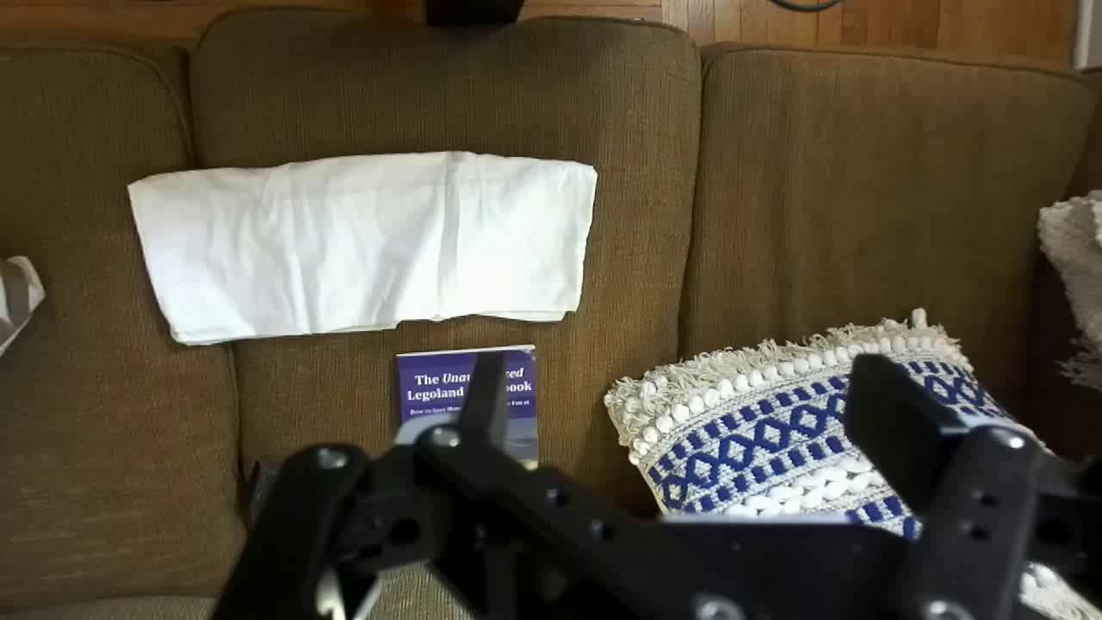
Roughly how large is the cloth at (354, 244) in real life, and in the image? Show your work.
True size ≈ 45.8 cm
Opposite edges: (146, 259), (588, 229)
Size in pixels = √((588 − 146)² + (259 − 229)²) = 443 px
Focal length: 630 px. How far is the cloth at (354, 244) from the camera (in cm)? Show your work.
Depth = focal length × true size / size in pixels = 630 × 45.8 / 443 = 65.1 cm
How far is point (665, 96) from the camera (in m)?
0.709
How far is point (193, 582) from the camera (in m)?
0.726
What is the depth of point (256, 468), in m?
0.728
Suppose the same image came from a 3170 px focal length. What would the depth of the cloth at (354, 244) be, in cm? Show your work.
Depth = focal length × true size / size in pixels = 3170 × 45.8 / 443 = 327.7 cm
